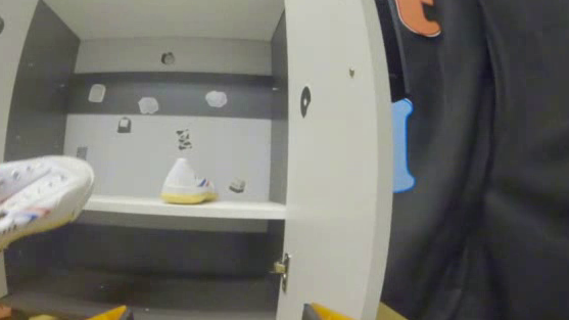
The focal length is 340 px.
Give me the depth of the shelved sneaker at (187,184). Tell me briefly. Roughly 48.6 cm from the viewpoint.
